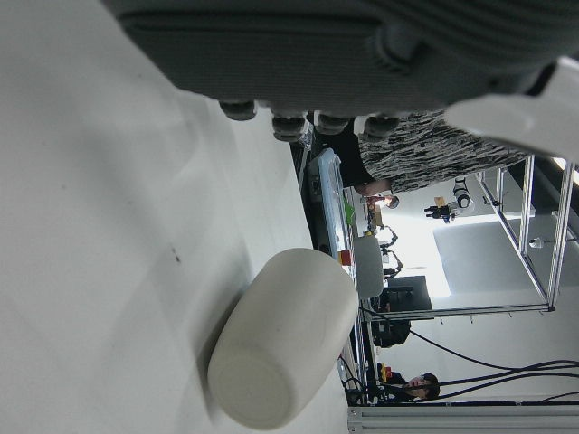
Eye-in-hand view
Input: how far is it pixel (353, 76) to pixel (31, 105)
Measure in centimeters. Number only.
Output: 10.9
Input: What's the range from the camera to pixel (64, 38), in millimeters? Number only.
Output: 153
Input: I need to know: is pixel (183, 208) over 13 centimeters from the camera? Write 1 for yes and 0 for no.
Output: 1
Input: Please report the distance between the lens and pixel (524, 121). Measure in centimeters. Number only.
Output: 14.2
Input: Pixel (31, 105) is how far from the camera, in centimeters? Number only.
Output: 13.5
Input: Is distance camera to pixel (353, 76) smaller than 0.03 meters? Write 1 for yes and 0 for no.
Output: 0
